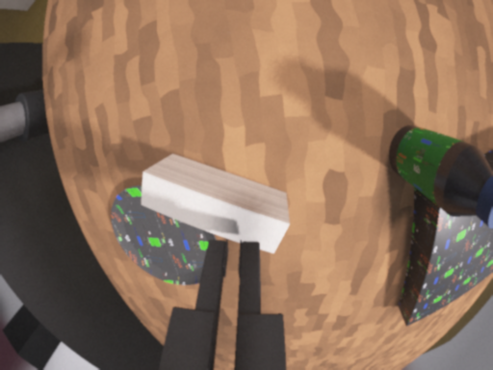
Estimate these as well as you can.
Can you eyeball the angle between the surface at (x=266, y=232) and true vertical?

about 90 deg

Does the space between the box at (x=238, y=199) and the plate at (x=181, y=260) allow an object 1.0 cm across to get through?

no

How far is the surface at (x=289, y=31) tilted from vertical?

about 90 deg

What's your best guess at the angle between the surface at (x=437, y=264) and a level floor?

about 0 deg

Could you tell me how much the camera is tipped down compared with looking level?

about 66 deg

